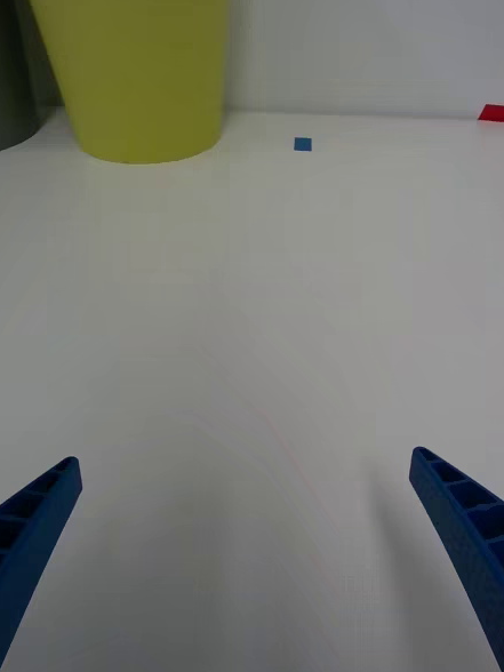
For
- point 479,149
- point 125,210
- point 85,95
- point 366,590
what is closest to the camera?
point 366,590

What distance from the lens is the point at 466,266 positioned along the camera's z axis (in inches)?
12.96

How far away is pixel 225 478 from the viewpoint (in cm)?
20.0

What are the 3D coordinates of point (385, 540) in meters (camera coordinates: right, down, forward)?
(0.054, 0.083, 0.182)

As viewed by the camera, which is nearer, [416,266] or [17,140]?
[416,266]

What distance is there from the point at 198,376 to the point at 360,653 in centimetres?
14.2

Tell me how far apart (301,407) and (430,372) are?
0.08 meters

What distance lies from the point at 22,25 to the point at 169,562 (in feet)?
1.86

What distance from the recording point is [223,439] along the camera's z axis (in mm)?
215

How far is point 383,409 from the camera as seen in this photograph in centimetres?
23.1

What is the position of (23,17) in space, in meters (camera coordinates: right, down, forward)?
(-0.247, -0.344, 0.476)

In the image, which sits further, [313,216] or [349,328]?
[313,216]

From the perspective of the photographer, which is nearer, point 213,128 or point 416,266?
point 416,266

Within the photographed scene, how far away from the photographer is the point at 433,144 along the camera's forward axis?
20.10 inches

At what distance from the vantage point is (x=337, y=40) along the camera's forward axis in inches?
20.38

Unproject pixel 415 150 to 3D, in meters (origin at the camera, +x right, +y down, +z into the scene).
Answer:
(0.180, -0.205, 0.497)

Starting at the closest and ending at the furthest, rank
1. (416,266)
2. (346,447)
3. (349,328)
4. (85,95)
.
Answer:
(346,447), (349,328), (416,266), (85,95)

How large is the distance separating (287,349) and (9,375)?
153mm

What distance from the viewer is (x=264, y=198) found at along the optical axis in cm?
39.8

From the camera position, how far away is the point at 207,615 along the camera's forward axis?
160mm

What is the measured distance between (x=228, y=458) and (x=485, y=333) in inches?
7.04

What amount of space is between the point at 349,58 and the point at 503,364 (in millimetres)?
441

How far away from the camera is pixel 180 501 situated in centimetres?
19.1
